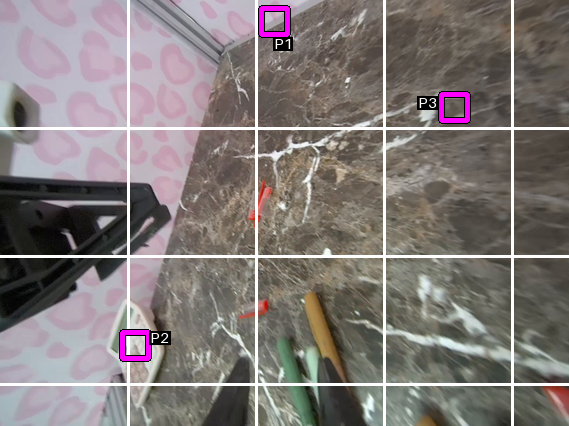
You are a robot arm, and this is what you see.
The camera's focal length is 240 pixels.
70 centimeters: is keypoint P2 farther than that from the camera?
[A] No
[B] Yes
[A] No
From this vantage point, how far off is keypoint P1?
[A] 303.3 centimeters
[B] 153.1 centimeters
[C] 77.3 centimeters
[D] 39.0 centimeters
[D] 39.0 centimeters
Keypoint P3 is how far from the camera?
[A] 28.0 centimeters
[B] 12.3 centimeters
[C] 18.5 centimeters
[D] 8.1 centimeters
[C] 18.5 centimeters
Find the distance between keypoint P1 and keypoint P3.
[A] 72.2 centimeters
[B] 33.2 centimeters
[B] 33.2 centimeters
